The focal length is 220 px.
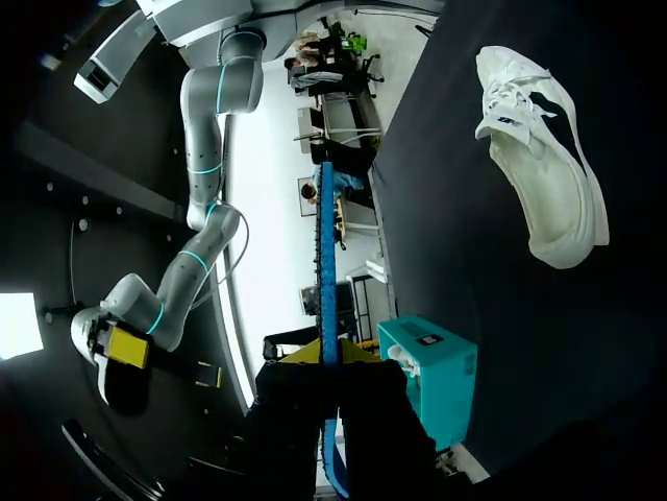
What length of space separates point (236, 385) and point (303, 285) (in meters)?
1.946

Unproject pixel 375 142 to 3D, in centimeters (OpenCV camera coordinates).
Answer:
(65.9, -170.1, 295.1)

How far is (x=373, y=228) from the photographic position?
2859mm

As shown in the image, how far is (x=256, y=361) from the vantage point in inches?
123.67

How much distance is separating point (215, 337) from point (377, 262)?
257.4 cm

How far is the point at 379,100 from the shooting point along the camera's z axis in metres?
2.376

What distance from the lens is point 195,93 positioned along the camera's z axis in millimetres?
287

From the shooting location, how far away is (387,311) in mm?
3225

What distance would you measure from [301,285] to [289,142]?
236.5cm

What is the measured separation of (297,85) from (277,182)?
1.595 meters

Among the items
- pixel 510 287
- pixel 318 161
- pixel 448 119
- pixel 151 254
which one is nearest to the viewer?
pixel 510 287

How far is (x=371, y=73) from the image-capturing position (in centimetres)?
232.5

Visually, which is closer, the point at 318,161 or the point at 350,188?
the point at 318,161

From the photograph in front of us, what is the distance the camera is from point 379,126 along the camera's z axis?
8.675ft

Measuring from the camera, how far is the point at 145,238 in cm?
212.3

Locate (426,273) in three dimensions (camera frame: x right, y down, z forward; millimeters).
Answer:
(275, 52, 595)

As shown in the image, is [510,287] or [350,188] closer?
[510,287]

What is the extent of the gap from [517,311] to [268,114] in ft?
14.237

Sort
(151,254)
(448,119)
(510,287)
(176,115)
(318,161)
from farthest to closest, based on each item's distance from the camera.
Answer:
(176,115)
(151,254)
(318,161)
(448,119)
(510,287)

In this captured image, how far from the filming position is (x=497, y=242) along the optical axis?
11.50 inches

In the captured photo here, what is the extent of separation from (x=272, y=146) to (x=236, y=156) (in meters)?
0.665

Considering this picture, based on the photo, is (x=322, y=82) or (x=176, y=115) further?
(x=176, y=115)

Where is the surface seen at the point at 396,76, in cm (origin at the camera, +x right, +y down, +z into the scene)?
(70.0, -193.3, 171.6)
